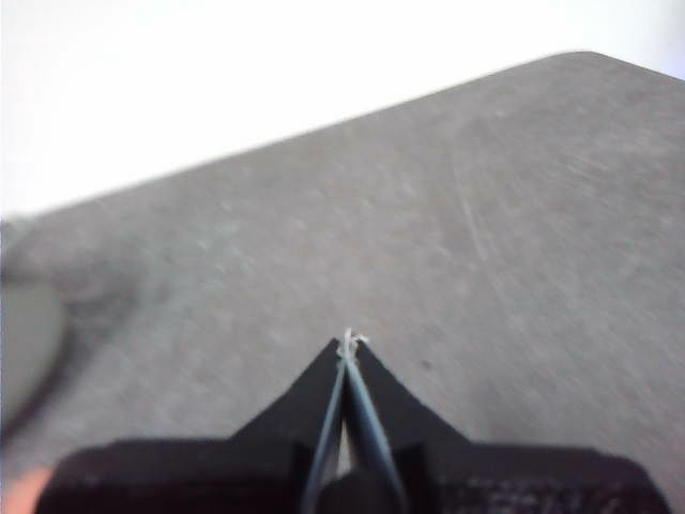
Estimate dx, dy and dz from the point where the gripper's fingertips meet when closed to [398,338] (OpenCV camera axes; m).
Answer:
(0.032, 0.030, 0.191)

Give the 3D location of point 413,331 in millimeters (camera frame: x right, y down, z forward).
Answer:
(42, 51, 326)

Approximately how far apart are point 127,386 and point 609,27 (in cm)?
78.5

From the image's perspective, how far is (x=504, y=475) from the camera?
0.177 feet

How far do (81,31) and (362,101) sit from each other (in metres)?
0.39

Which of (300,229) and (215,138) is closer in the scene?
(300,229)

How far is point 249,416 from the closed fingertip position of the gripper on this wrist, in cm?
19.7

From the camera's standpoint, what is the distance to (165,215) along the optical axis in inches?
23.84

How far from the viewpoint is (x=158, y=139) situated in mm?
722

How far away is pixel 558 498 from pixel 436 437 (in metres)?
0.03

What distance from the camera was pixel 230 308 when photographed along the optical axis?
15.92 inches

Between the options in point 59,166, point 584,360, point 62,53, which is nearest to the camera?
point 584,360

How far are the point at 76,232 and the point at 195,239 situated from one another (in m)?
0.22

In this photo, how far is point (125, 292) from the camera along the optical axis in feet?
1.55

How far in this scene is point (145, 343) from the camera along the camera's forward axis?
0.40 metres

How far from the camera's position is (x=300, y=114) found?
0.73m

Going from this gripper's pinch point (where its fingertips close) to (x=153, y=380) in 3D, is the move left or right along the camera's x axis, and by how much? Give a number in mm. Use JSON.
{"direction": "left", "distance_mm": 145}

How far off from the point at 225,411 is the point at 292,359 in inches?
2.15

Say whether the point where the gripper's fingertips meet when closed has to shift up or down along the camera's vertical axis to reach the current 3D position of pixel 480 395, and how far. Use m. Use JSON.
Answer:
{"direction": "down", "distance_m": 0.053}

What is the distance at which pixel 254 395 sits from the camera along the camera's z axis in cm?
31.7

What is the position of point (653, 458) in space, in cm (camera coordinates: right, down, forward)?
(13.8, 9.3, 22.0)

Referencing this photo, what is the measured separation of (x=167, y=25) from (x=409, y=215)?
0.45m

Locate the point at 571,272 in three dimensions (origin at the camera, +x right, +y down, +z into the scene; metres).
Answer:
(0.151, 0.012, 0.332)

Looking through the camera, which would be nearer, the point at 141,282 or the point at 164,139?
the point at 141,282

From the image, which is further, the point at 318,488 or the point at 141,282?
the point at 141,282

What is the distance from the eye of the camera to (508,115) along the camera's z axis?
1.913 ft

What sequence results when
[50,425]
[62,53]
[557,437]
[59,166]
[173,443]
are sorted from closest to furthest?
[173,443] < [557,437] < [50,425] < [62,53] < [59,166]
